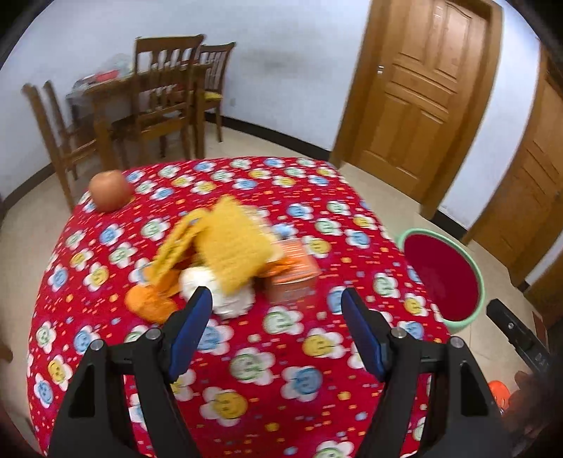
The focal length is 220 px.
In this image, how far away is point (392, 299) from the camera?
0.787ft

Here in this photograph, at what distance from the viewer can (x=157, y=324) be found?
0.178 m

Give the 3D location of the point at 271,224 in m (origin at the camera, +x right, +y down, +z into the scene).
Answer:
(-0.011, -0.012, 0.304)

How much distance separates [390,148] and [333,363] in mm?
1834

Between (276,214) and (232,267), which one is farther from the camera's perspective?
(276,214)

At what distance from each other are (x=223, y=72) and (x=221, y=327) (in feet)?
5.987

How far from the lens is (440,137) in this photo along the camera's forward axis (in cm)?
122.8

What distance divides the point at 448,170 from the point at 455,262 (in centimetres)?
125.2

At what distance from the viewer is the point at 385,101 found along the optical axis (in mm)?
1348

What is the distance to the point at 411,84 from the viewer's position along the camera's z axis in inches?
44.61

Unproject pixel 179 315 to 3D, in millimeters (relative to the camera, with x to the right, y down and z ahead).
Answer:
(-44, 36, 84)

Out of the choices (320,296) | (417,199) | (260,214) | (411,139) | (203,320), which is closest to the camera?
(203,320)

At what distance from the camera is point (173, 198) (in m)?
0.317

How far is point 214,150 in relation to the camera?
5.481 ft

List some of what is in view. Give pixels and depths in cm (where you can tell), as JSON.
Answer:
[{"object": "dining table", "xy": [101, 119]}, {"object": "apple", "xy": [109, 190], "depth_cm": 25.3}, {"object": "red smiley-print tablecloth", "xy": [253, 352], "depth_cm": 17.5}, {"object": "yellow wrapper", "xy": [229, 243], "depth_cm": 17.0}, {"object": "white crumpled wad", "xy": [218, 292], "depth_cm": 17.4}, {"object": "orange box", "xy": [294, 268], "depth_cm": 20.2}]

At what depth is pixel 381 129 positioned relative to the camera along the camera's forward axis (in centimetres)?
150.2

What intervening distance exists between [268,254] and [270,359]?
0.100 meters

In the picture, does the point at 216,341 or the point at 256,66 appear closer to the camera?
the point at 216,341
